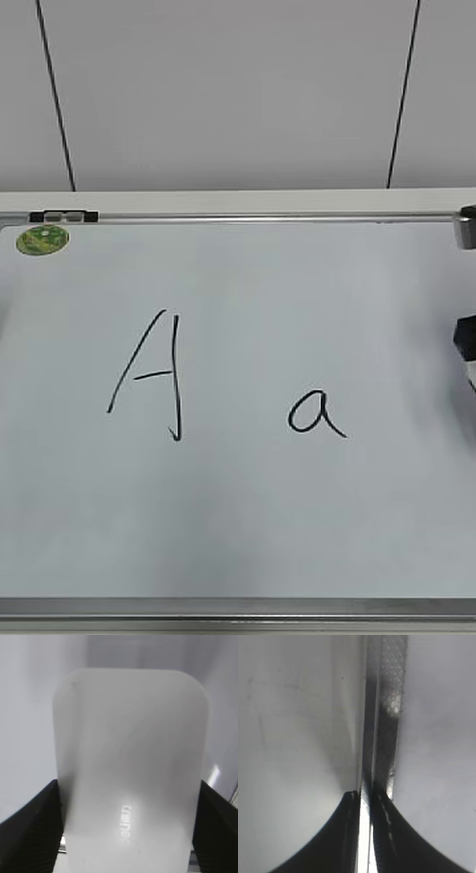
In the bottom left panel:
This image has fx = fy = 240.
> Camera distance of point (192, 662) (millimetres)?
~150 millimetres.
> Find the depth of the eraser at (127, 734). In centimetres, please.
~9.6 centimetres.
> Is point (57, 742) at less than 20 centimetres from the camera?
Yes.
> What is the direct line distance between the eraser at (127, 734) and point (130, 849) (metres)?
~0.057 metres.
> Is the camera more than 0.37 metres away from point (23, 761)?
No.
